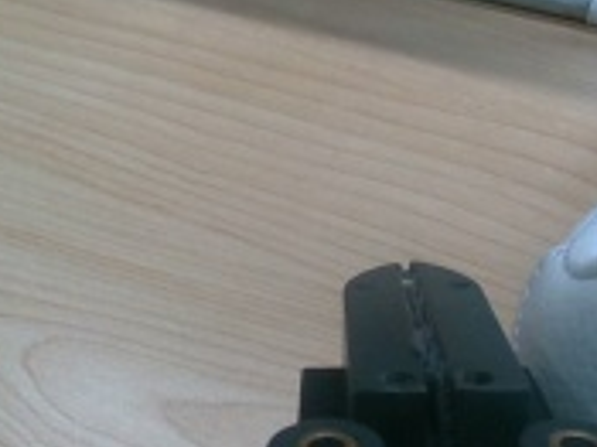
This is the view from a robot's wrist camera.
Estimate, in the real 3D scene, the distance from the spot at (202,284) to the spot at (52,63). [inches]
5.0 in

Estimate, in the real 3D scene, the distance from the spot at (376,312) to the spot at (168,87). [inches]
7.4 in

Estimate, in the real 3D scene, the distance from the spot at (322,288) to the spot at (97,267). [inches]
2.6 in

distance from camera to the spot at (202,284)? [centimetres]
21.0 cm

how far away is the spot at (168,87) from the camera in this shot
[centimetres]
27.2 cm

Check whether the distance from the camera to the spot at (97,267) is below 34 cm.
Yes

